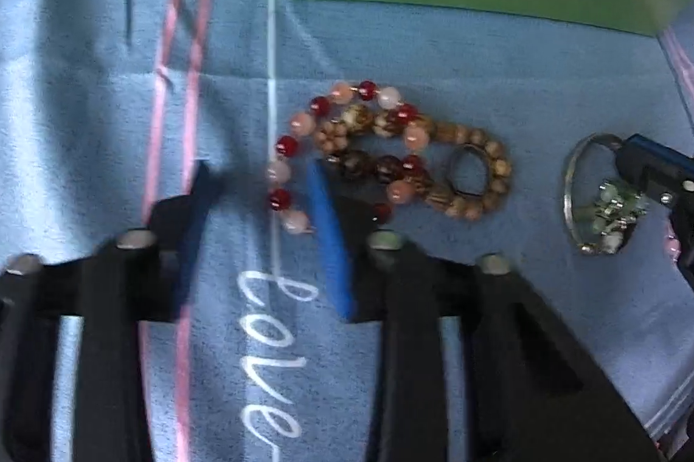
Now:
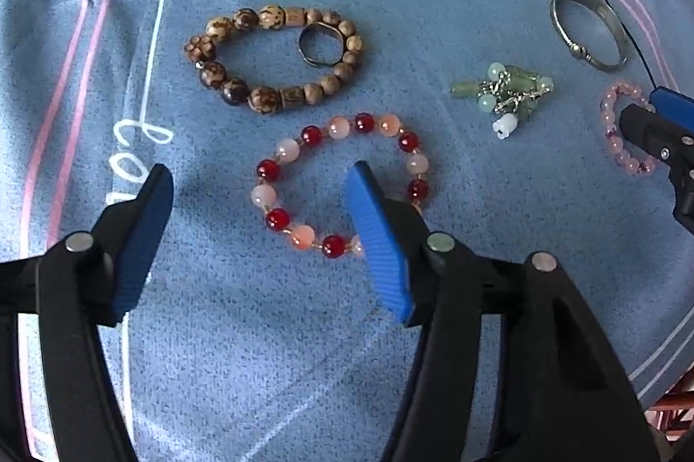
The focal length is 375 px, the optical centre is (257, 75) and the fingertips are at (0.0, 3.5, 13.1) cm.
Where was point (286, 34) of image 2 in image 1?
[432, 154]
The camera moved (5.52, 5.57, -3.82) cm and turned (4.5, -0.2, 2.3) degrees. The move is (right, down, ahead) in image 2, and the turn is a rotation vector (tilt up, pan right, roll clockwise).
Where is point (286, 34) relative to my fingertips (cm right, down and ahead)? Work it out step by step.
In image 1: (432, 154)
Lens distortion: too large to triangulate
Depth ≈ 16.4 cm
Right of the camera = (x − centre x) × depth ÷ focal length = (286 − 257) × 16.4 ÷ 375 = 1.3 cm
Down from the camera = (y − centre y) × depth ÷ focal length = (34 − 75) × 16.4 ÷ 375 = -1.8 cm
From the fingertips = (right, down, depth) − fingertips = (1.3, -1.8, 16.4) − (0.0, 3.5, 13.1) = (1.3, -5.3, 3.3) cm
Between the fingers? no
